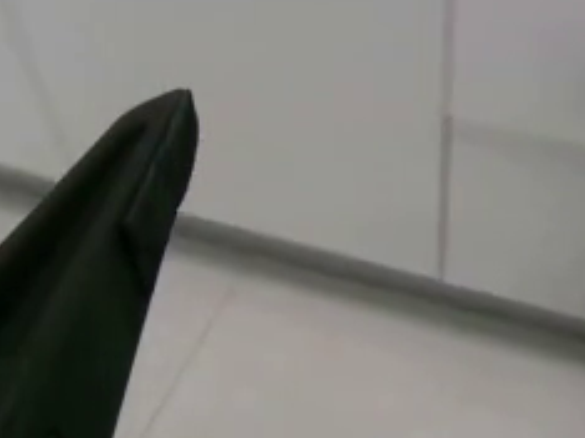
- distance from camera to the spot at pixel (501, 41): 50.0 centimeters.
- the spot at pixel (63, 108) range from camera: 74.5 centimeters.
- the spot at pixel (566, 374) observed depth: 72.9 centimeters.
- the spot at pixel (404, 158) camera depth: 61.5 centimeters.
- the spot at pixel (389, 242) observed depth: 69.9 centimeters.
